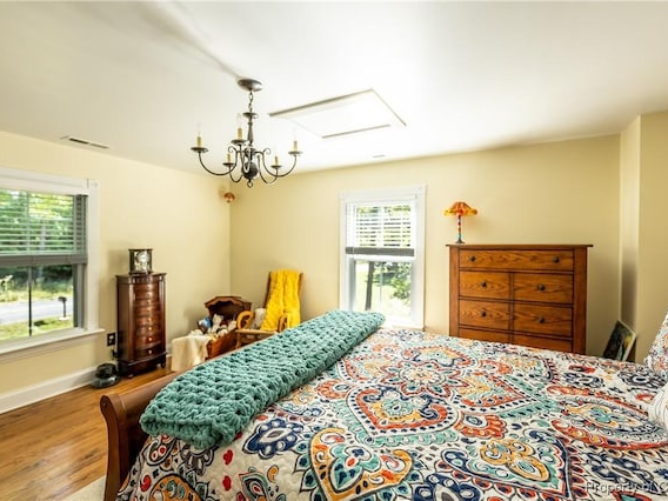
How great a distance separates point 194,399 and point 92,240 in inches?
116

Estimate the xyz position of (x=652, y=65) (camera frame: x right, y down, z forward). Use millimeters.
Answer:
(1711, -996, 1782)

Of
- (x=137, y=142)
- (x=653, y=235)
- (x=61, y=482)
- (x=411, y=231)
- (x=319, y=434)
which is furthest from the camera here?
(x=411, y=231)

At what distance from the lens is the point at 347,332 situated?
2156 millimetres

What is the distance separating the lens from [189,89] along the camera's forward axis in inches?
81.9

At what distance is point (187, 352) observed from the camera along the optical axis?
363 centimetres

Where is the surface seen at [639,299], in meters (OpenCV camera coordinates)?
(2.27, 0.36, 2.46)

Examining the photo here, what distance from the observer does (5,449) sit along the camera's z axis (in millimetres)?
2283

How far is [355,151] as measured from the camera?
3357 mm

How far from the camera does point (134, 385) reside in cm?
331

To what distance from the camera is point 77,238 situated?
10.9 ft

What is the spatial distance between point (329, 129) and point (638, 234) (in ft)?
8.08

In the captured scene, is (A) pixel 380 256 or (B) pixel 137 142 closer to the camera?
(B) pixel 137 142

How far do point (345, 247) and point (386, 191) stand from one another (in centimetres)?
84

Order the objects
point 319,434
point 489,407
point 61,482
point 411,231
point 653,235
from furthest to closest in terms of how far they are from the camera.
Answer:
point 411,231
point 653,235
point 61,482
point 489,407
point 319,434

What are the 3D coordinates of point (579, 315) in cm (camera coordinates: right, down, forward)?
(184, 49, 249)

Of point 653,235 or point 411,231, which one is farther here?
point 411,231

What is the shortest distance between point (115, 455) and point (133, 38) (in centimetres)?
186

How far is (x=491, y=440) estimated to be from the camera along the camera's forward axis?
1133mm

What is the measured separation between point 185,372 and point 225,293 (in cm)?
344

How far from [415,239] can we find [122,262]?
325 centimetres

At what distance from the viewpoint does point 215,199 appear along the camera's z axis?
15.5 feet
